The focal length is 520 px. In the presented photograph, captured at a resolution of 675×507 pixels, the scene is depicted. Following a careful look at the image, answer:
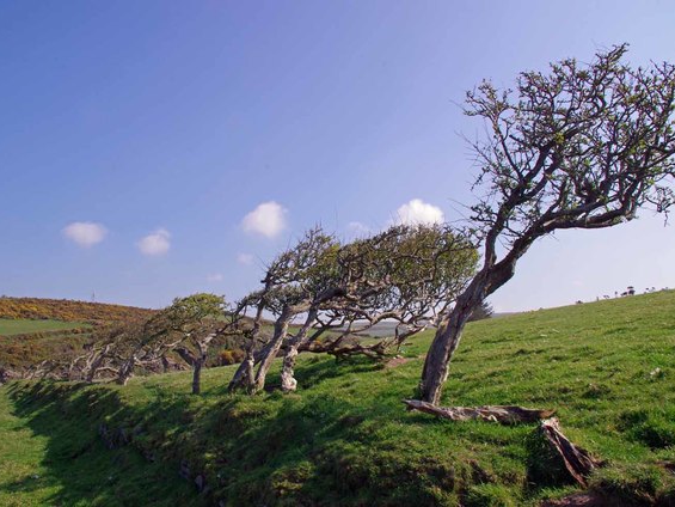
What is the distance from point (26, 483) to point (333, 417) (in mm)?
12158

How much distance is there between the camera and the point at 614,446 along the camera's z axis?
10439 millimetres

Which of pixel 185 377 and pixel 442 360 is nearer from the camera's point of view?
pixel 442 360

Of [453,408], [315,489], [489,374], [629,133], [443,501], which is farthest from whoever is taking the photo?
[489,374]

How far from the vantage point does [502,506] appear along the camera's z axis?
8831mm

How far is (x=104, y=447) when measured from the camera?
21399mm

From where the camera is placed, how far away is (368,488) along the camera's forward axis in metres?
10.0

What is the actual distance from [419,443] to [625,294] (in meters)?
50.3

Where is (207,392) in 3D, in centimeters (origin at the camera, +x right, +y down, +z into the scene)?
(-688, 735, 2719)

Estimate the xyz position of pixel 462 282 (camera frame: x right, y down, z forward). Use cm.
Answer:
(987, 232, 4132)

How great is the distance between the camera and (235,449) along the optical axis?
1423cm

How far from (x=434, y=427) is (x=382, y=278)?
16419 millimetres

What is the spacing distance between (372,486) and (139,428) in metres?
13.2

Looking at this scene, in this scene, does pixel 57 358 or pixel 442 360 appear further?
pixel 57 358

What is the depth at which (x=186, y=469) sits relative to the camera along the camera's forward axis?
1479 cm

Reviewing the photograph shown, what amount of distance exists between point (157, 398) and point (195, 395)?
2.73 metres

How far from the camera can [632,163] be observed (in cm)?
1462

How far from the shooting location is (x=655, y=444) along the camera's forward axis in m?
10.5

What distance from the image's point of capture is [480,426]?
11336mm

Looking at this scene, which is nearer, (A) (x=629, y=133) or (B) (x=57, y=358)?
(A) (x=629, y=133)

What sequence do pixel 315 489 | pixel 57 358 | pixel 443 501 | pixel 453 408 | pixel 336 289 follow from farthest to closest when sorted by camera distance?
pixel 57 358
pixel 336 289
pixel 453 408
pixel 315 489
pixel 443 501

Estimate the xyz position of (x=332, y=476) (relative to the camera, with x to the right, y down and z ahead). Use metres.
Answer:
(-0.10, 4.66, 10.87)

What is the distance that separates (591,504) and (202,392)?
891 inches
